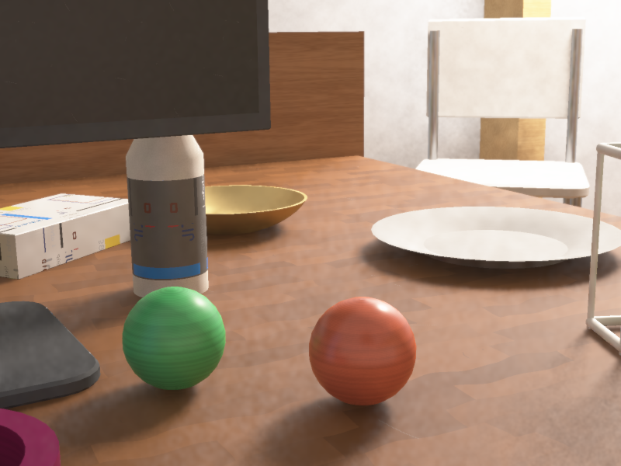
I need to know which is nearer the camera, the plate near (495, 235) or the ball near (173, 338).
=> ball
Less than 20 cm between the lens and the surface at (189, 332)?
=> no
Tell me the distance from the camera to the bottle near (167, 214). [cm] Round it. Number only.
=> 64
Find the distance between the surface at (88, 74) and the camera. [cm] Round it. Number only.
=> 53
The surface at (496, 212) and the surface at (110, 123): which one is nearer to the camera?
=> surface at (110, 123)
